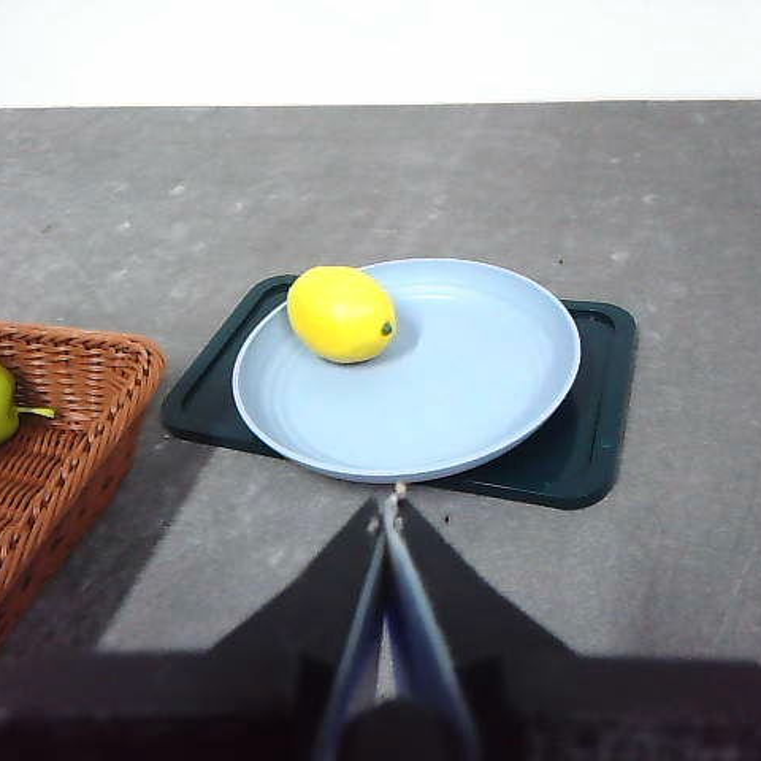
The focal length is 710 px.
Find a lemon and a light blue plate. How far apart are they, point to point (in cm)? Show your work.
Lemon: pixel (340, 309), depth ≈ 40.8 cm
Light blue plate: pixel (478, 365), depth ≈ 42.2 cm
Offset in the image plane ≈ 8.7 cm
Depth offset = 42.2 - 40.8 = 1.4 cm
Distance = √(offset in the image plane² + depth offset²) = √(8.7² + 1.4²) = 8.8 cm
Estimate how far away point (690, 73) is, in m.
0.662
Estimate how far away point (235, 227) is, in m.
0.605
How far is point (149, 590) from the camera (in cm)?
34.7
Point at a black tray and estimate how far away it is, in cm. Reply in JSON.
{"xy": [562, 468], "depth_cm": 36.2}
